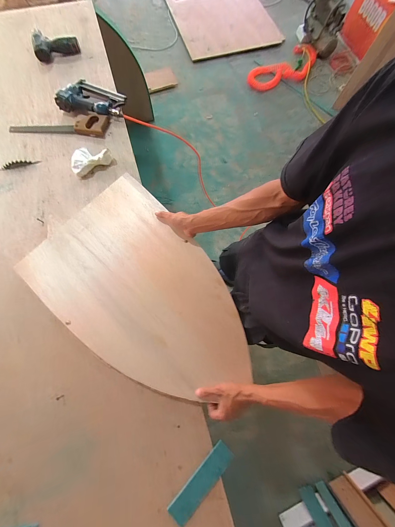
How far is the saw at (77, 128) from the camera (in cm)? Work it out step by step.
Edge pixels: (9, 126), (106, 131)
Physical size ≈ 38.8 cm
Size in pixels = √((106 - 9)² + (131 - 126)²) = 97 px
Focal length ≈ 210 px
Distance = focal length × physical size / size in pixels = 210 × 38.8 / 97 = 84.0 cm
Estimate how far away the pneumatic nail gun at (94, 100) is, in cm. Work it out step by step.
Edge pixels: (55, 93), (125, 103)
Physical size ≈ 29.2 cm
Size in pixels = √((125 - 55)² + (103 - 93)²) = 71 px
Distance = focal length × physical size / size in pixels = 210 × 29.2 / 71 = 86.4 cm
